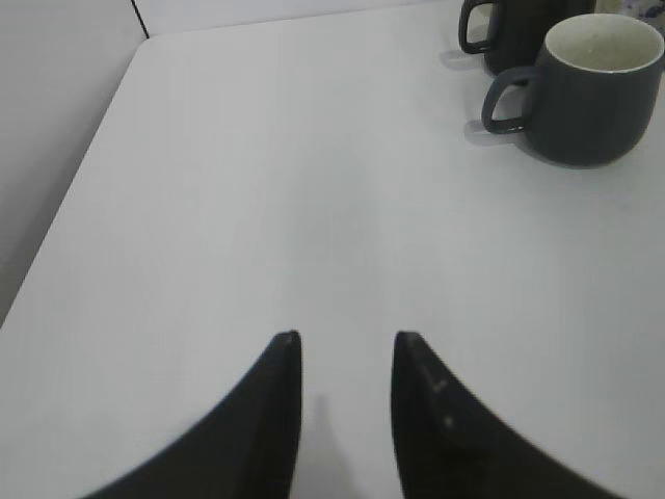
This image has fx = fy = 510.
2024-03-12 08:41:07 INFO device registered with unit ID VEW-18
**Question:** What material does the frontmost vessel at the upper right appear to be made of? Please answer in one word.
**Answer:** Ceramic

**Question:** Of the surface at [35, 303] and the surface at [441, 138], which one is farther from the camera?
**Answer:** surface at [441, 138]

**Question:** Find the distance between the black mug at [509, 29] and the gray cup at [591, 87]. Use mm. Roughly is fine. Number only.
**Answer:** 134

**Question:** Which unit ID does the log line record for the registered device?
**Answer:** VEW-18

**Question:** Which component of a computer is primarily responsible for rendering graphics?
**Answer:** The graphics processing unit (GPU)

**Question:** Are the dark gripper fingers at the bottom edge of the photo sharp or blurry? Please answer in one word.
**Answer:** Blurry

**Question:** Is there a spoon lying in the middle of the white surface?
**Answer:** No, the middle of the white surface is empty.

**Question:** Is it the black mug at [509, 29] or the gray cup at [591, 87] that's closer to the camera?
**Answer:** gray cup

